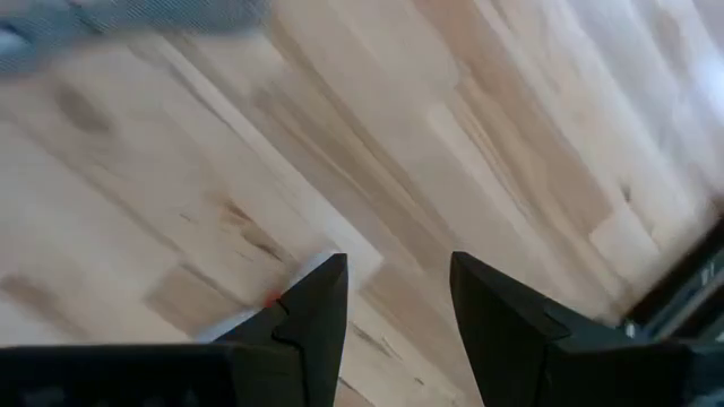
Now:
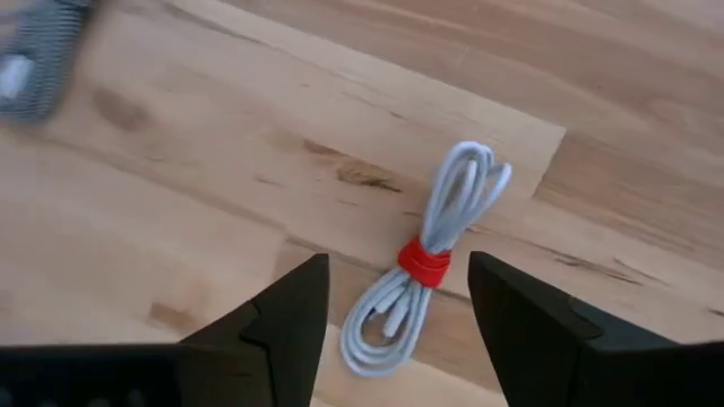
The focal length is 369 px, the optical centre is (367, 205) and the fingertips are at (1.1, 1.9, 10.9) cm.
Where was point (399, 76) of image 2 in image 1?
[309, 191]
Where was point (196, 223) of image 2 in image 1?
[104, 225]
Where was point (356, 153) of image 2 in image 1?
[262, 225]
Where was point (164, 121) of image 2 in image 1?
[122, 139]
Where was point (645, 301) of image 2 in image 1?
[388, 366]
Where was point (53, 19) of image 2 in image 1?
[66, 21]
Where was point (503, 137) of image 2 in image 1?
[352, 249]
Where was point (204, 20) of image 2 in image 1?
[194, 90]
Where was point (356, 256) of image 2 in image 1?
[233, 291]
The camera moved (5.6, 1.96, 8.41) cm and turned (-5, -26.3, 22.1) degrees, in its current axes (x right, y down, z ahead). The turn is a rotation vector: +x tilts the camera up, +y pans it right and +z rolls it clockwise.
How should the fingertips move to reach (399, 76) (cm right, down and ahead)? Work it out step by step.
Match in image 1: (309, 191)
Lens distortion: small
Without the rotation = (309, 191) rotated by (5, 26.3, -22.1) degrees = (471, 148)
Parallax in x = 471 - 399 = 72 px
Pixels from centre = 471 - 367 = 104 px
Depth = (focal length * move right - pixels from centre * move ahead) / parallax = (369 * 5.6 - 104 * 8.41) / 72 = (2066.4 - 874.64) / 72 = 1191.76 / 72 = 16.6 cm
Right of the camera = (x - centre x) * depth / focal length = (399 - 367) * 16.6 / 369 = 1.4 cm
Down from the camera = (y - centre y) * depth / focal length = (76 - 205) * 16.6 / 369 = -5.8 cm
Offset = (right, down, depth) - fingertips = (1.4, -5.8, 16.6) - (1.1, 1.9, 10.9) = (0.3, -7.7, 5.7) cm
Is that point where the fingertips would close? no
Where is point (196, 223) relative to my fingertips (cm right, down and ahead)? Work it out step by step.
Match in image 1: (104, 225)
Lens distortion: small
Without the rotation = (104, 225) rotated by (5, 26.3, -22.1) degrees = (321, 244)
Parallax in x = 321 - 196 = 125 px
Pixels from centre = 321 - 367 = -46 px
Depth = (focal length * move right - pixels from centre * move ahead) / parallax = (369 * 5.6 - (-46) * 8.41) / 125 = (2066.4 - (-386.86)) / 125 = 2453.26 / 125 = 19.6 cm
Right of the camera = (x - centre x) * depth / focal length = (196 - 367) * 19.6 / 369 = -9.1 cm
Down from the camera = (y - centre y) * depth / focal length = (223 - 205) * 19.6 / 369 = 1.0 cm
Offset = (right, down, depth) - fingertips = (-9.1, 1.0, 19.6) - (1.1, 1.9, 10.9) = (-10.2, -0.9, 8.7) cm
Is that point where the fingertips would close? no
